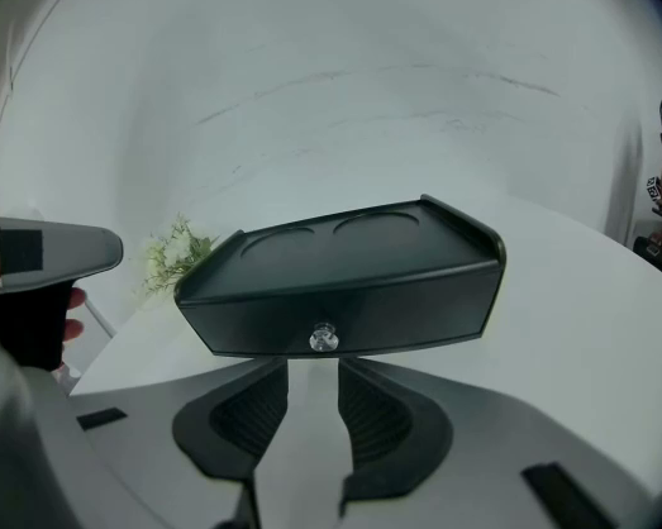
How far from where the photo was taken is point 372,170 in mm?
389

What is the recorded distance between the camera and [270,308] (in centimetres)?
12.4

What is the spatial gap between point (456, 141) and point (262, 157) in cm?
43.6

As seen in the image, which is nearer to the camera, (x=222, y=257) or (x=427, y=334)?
(x=427, y=334)

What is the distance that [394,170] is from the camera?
39.0 cm

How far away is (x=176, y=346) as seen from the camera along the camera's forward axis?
18.7 centimetres

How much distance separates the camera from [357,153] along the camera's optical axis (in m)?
0.37

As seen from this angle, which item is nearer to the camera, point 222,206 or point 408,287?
point 408,287

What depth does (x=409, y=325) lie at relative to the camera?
0.419ft

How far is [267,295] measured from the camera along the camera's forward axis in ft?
0.40

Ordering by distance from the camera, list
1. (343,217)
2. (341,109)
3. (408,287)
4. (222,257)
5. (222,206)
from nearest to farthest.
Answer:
(408,287) → (222,257) → (343,217) → (341,109) → (222,206)

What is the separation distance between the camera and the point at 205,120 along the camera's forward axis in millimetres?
307

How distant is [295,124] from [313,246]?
0.32 metres

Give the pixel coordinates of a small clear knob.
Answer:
[324,339]

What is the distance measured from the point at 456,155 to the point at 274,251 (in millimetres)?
466

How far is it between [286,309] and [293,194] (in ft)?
1.13

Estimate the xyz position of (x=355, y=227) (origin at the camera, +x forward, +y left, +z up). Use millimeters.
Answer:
(186, -24, 37)

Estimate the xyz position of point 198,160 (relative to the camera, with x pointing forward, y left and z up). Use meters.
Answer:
(0.347, 0.300, 0.243)
